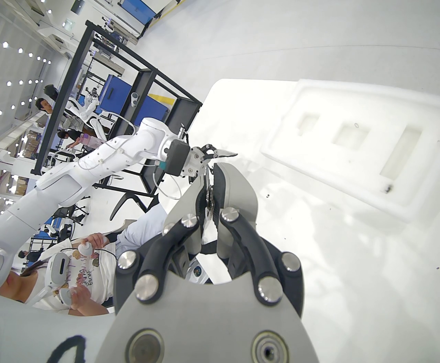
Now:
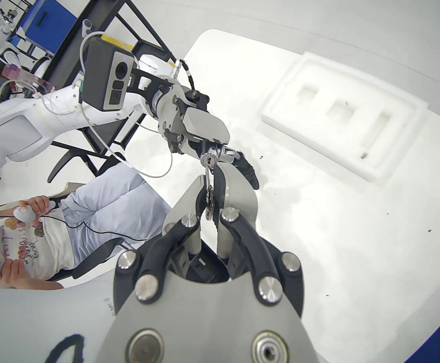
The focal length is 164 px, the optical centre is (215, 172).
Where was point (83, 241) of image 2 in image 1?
hidden
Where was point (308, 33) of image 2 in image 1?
[334, 48]
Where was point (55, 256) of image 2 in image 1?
[104, 285]
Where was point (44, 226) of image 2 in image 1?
[99, 258]
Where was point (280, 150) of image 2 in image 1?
[287, 187]
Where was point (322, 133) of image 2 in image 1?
[329, 165]
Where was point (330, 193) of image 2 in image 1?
[351, 238]
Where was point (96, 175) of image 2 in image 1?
[145, 212]
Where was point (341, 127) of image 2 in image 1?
[353, 155]
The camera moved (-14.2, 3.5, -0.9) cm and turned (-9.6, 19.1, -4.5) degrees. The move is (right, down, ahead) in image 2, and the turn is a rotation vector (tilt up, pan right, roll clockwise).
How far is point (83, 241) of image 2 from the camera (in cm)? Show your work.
In image 1: hidden, so can't triangulate
Depth by eye ~ 65.3 cm
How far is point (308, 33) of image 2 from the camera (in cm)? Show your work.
In image 1: (334, 48)
Lens distortion: too large to triangulate
Depth by eye ~ 103.4 cm
